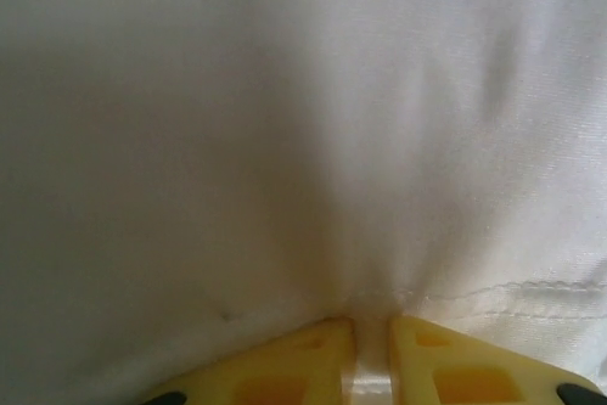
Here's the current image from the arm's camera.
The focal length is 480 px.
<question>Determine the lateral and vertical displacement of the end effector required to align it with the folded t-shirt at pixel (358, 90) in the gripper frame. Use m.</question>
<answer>0.002 m left; 0.048 m up</answer>
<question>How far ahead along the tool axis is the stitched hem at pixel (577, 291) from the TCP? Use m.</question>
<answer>0.028 m</answer>
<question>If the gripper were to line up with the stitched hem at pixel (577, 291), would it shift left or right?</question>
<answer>right</answer>
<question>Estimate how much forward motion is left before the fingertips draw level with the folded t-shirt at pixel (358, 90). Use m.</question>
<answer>0.009 m</answer>
